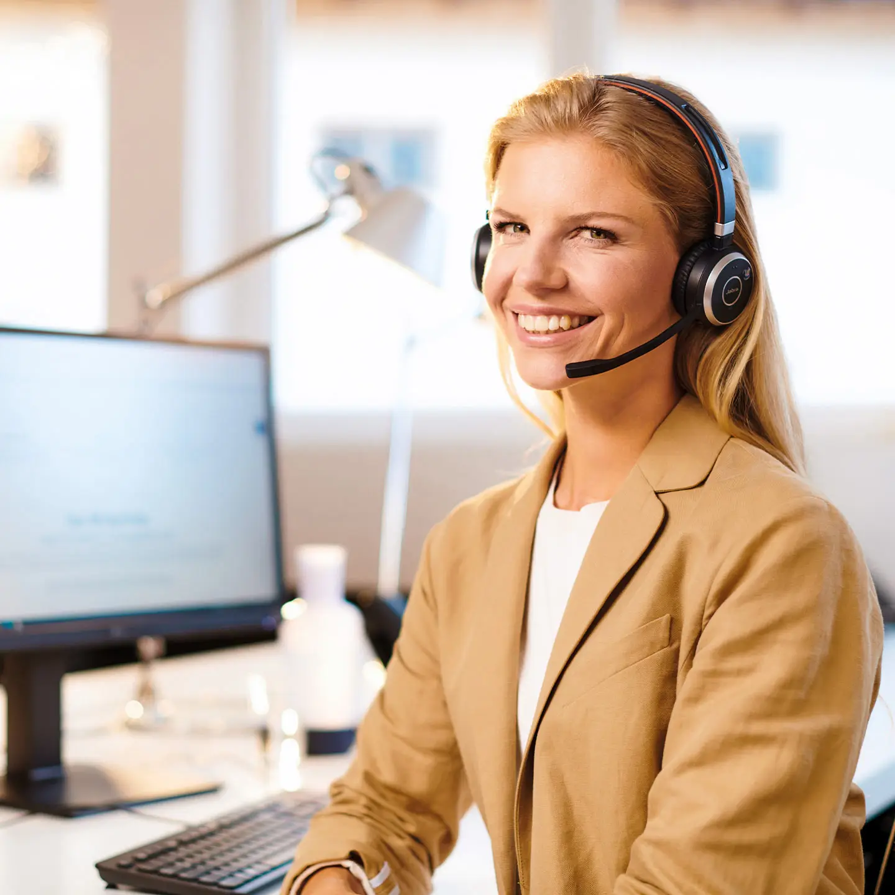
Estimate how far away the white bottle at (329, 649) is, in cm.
145.5
